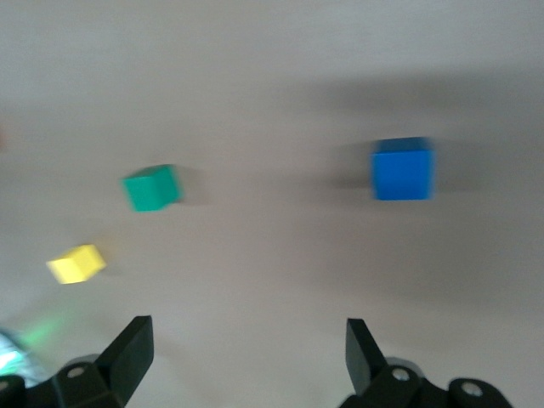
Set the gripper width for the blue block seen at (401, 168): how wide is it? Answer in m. roughly 0.056 m
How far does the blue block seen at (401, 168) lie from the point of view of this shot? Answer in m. About 0.307 m.
